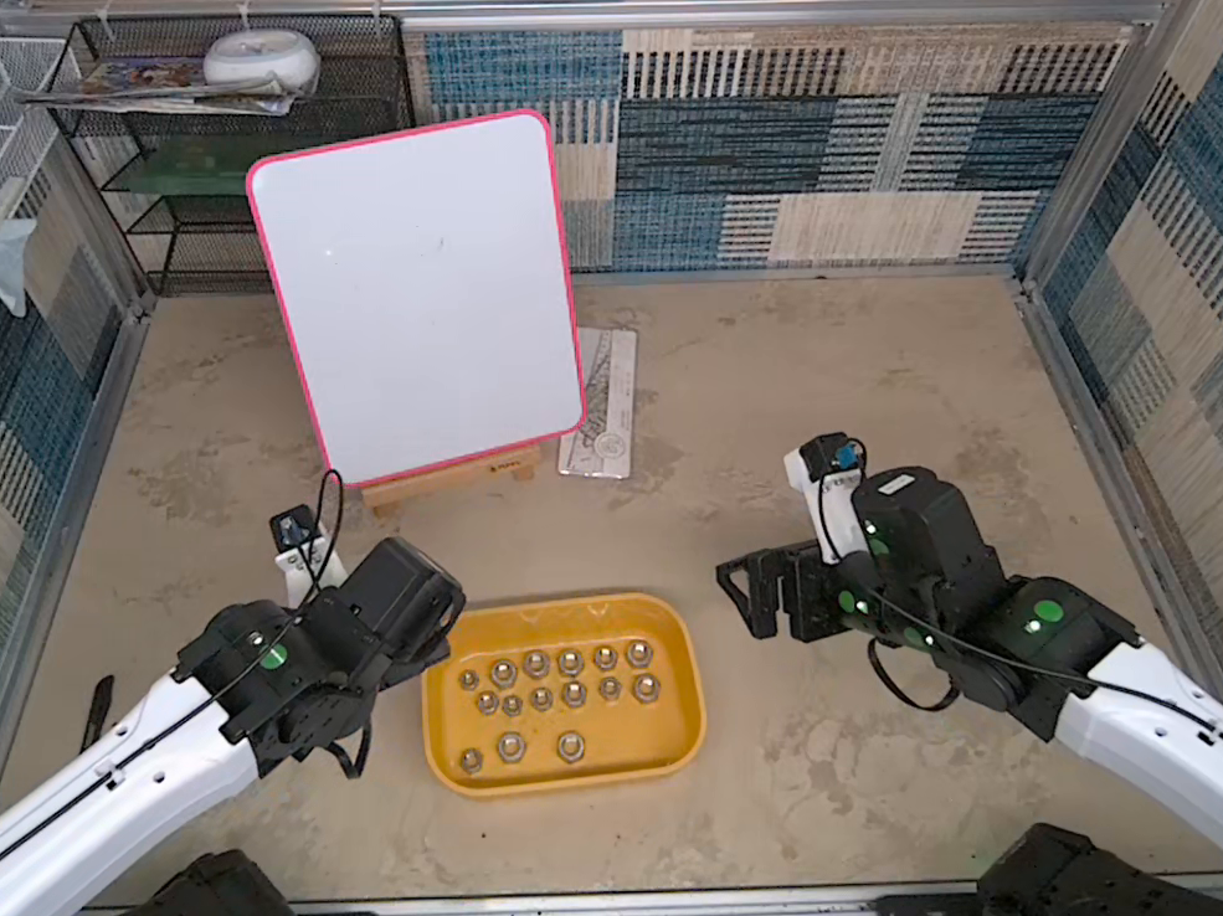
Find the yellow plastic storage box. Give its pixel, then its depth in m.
(573, 691), 0.878 m
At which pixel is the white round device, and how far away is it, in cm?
(277, 60), 90.1 cm
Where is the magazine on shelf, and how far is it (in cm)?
(119, 87), 92.5 cm
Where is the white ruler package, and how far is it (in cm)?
(600, 446), 105.5 cm
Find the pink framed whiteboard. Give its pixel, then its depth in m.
(433, 289), 0.893 m
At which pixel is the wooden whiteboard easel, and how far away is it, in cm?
(535, 464), 101.6 cm
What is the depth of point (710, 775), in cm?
84.0
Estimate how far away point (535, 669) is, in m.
0.90
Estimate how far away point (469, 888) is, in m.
0.79
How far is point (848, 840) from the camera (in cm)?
81.1
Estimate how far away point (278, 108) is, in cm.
82.1
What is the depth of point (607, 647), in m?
0.91
